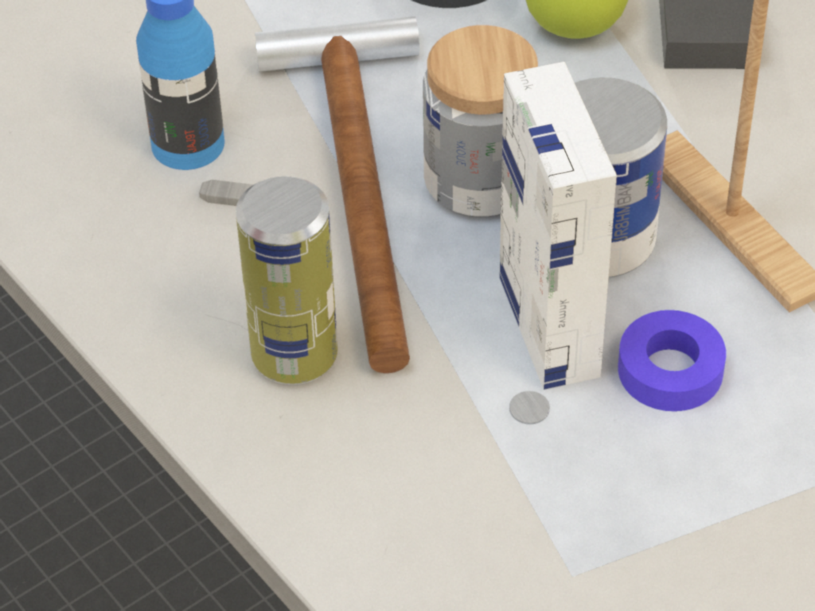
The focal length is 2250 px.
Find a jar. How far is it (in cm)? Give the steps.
Position in the image: (469, 114)
Edge pixels: (445, 207), (491, 25)
Apparent size = √((491 - 445)² + (207 - 25)²) = 188 px
Physical size ≈ 12.1 cm
Depth = focal length × physical size / apparent size = 2250 × 12.1 / 188 = 144.8 cm
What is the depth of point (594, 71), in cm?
153.1
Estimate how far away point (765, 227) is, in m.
1.419
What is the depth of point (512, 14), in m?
1.570
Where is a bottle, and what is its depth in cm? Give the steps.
Position in the image: (180, 84)
Edge pixels: (143, 88), (217, 79)
Apparent size = √((217 - 143)² + (88 - 79)²) = 75 px
Physical size ≈ 4.8 cm
Depth = focal length × physical size / apparent size = 2250 × 4.8 / 75 = 144.0 cm
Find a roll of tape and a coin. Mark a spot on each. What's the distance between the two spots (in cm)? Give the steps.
Roll of tape: at (667, 383), depth ≈ 133.0 cm
Coin: at (529, 407), depth ≈ 134.1 cm
Offset across the image ≈ 8.2 cm
Depth offset = 134.1 - 133.0 = 1.1 cm
Straight-line distance = √(offset across the image² + depth offset²) = √(8.2² + 1.1²) = 8.3 cm
